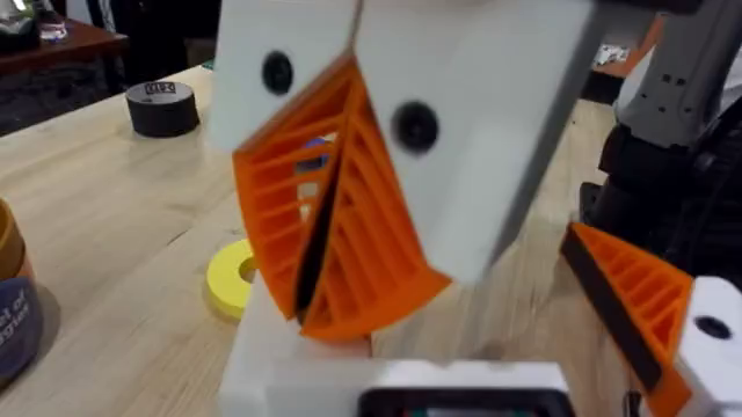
Q1. Is the black tape roll's width under 20 cm? Yes or no?
A1. yes

Q2. Is the yellow disc's width under 2 cm? Yes or no?
A2. no

Q3. the depth at the yellow disc? (Unit: cm)
A3. 34.9

